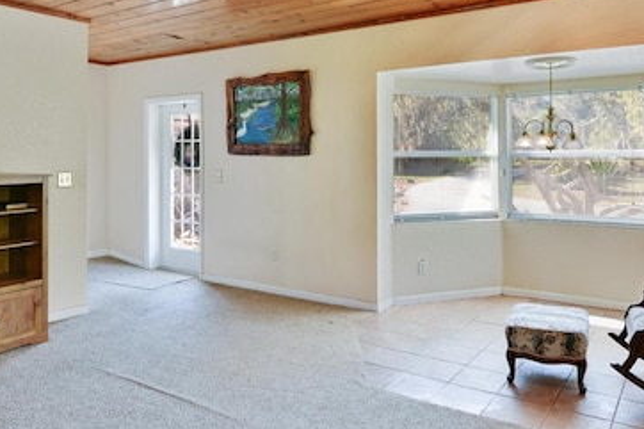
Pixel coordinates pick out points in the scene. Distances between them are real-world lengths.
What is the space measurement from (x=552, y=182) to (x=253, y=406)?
3.57m

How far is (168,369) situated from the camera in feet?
11.9

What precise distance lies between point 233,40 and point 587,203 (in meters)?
3.77

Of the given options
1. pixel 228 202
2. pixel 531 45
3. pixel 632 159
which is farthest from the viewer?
pixel 228 202

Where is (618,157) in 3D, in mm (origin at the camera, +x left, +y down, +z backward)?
(-2705, -520, -4734)

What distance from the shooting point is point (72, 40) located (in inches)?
182

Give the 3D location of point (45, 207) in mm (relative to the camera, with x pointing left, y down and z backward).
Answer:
(1985, -67, -4100)

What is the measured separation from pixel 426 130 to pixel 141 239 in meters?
3.63

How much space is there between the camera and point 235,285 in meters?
5.76

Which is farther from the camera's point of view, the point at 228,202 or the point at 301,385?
the point at 228,202

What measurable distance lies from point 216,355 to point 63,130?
2.32 metres

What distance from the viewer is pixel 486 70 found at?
4439 mm

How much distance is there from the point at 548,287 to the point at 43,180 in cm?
439

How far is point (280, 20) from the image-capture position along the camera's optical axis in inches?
180

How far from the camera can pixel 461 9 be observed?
398 cm

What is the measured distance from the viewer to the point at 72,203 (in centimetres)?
471

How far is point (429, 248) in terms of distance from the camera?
5.10m

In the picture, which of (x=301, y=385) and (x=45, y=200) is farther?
(x=45, y=200)

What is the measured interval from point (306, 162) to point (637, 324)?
3.07 metres

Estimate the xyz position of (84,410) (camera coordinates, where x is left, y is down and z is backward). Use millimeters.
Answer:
(1252, 1030, -3096)

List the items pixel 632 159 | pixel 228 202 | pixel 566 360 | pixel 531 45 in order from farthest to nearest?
pixel 228 202, pixel 632 159, pixel 531 45, pixel 566 360

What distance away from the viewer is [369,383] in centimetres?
337
